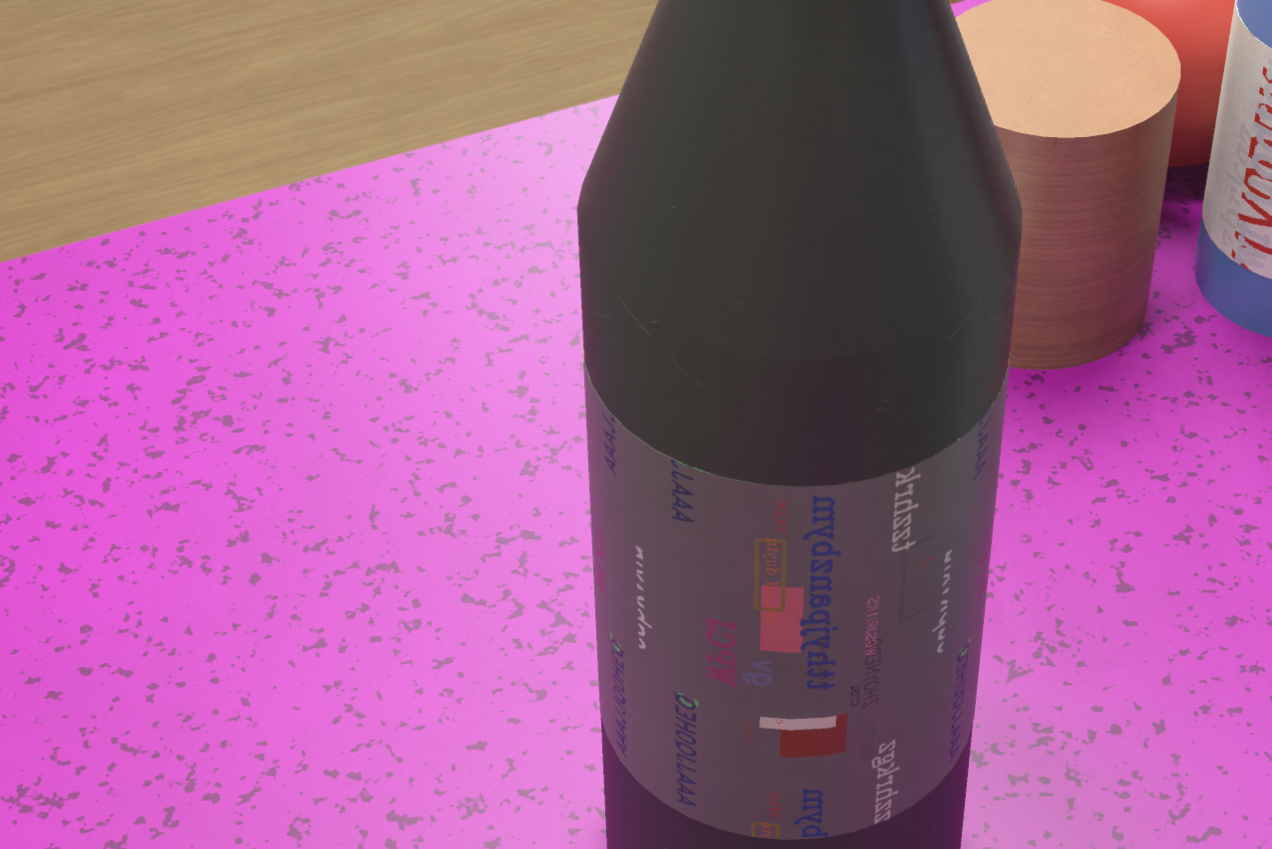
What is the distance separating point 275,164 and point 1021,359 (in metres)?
1.527

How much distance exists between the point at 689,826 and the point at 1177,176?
23.8 cm

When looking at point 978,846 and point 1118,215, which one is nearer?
point 978,846

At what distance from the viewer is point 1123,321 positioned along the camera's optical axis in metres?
0.538

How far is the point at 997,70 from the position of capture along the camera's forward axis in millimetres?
515

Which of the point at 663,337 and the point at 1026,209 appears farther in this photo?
the point at 1026,209

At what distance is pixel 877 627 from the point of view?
1.226 ft

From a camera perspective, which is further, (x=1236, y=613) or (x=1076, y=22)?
(x=1076, y=22)

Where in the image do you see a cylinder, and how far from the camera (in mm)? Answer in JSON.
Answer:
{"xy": [1078, 164], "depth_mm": 503}

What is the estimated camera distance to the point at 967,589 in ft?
1.261

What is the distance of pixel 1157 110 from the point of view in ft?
1.655

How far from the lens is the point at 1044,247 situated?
51.7 centimetres

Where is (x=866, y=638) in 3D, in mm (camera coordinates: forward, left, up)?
(374, -32, -30)

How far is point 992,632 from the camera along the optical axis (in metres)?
0.487

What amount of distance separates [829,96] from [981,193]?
0.029 meters

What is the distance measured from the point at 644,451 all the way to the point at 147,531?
0.588 ft

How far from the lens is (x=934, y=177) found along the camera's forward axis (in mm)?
333

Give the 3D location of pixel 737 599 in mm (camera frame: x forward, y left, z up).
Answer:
(369, -14, -24)
